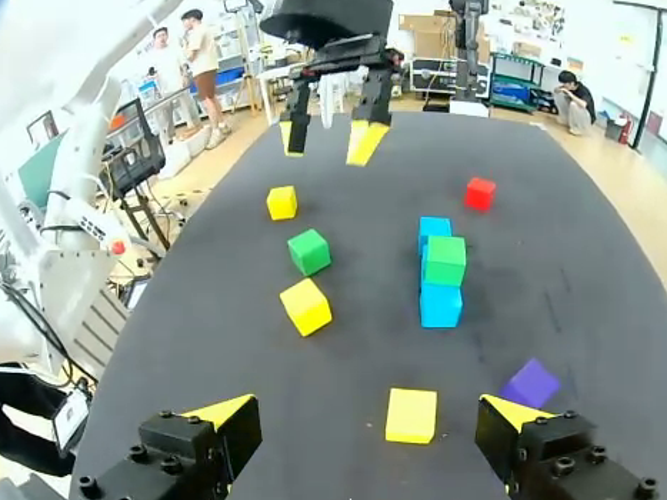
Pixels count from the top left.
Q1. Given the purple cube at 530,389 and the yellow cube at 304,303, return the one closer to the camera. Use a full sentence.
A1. Of the purple cube at 530,389 and the yellow cube at 304,303, the lower depth value goes to the purple cube.

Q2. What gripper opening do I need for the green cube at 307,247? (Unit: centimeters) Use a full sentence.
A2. From the image, the width of the green cube at 307,247 is estimated at 3.6 cm.

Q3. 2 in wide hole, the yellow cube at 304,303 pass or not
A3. Yes.

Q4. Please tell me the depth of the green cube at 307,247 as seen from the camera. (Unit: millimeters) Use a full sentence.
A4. The green cube at 307,247 appears at a camera distance of 282 mm.

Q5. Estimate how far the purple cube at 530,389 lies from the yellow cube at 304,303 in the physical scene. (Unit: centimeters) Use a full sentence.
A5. The Euclidean distance from the yellow cube at 304,303 to the purple cube at 530,389 measures 18.2 cm.

